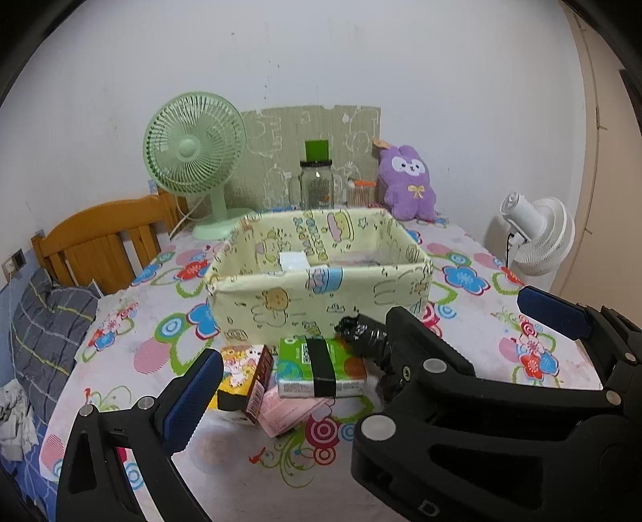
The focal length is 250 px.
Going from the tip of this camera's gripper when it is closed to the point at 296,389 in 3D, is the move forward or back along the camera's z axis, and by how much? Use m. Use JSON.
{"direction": "forward", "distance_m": 0.051}

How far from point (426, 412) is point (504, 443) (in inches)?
0.92

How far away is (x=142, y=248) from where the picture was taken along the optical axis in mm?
643

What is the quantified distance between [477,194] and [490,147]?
179mm

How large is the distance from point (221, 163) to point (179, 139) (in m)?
0.10

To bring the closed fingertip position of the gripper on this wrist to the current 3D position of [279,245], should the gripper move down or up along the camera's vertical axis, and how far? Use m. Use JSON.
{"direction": "up", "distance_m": 0.082}

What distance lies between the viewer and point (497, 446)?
3.5 cm

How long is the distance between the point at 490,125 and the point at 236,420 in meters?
0.94

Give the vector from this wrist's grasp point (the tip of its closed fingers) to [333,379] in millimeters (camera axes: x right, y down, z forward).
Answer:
(8, 42, 52)

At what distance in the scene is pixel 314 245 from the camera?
330 millimetres

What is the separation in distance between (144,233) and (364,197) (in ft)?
2.18

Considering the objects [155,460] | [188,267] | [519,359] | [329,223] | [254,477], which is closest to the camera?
[155,460]

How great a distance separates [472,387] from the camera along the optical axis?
5.2cm

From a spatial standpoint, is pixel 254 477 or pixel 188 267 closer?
pixel 254 477

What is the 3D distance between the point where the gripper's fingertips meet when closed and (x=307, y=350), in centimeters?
8.0

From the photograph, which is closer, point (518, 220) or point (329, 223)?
point (329, 223)

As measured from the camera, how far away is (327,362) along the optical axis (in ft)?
0.64

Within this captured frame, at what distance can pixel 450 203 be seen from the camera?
0.69 meters

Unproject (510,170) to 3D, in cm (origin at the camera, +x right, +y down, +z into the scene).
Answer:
(67.1, -39.4, 63.0)

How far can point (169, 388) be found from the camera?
0.07 meters

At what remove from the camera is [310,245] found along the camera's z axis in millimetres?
328

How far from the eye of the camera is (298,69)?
1.501 feet

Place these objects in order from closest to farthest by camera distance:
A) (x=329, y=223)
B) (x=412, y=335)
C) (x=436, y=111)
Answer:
(x=412, y=335) < (x=329, y=223) < (x=436, y=111)

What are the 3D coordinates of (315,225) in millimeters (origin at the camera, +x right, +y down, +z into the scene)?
(-10, -72, 317)

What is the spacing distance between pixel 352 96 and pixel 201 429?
0.72m

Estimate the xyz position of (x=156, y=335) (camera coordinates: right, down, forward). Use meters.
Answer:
(-0.216, 0.071, 0.262)

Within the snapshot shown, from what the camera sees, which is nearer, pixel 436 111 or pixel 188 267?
pixel 188 267
